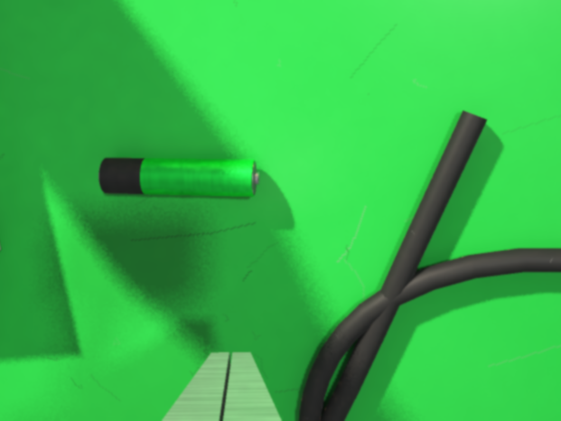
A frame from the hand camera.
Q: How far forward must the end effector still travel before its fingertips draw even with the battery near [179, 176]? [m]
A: ~0.047 meters
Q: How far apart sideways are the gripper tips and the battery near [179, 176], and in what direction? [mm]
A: 18 millimeters left
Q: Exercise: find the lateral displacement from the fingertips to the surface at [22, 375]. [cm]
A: 7.6 centimeters left
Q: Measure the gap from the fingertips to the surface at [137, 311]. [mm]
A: ~70 millimeters
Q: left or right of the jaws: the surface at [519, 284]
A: right
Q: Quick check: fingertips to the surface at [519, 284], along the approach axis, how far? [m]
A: ~0.048 meters
